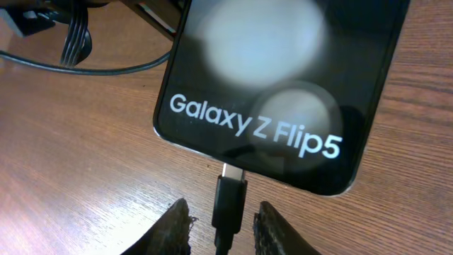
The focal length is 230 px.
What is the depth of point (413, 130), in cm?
15.5
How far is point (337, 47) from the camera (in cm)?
6.9
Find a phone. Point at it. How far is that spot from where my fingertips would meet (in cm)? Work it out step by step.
Where the fingertips would meet: pixel (223, 211), depth ~ 9.5 cm
Phone: pixel (279, 62), depth ~ 7.4 cm
Ahead = object depth - fingertip depth = 7.4 - 9.5 = -2.1 cm
Right of the fingertips ~ 1.8 cm
Down from the fingertips ~ -5.5 cm
Straight-line distance = sqrt(ahead**2 + right**2 + down**2) = sqrt((-2.1)**2 + 1.8**2 + (-5.5)**2) = 6.2 cm
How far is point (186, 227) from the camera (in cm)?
9.4
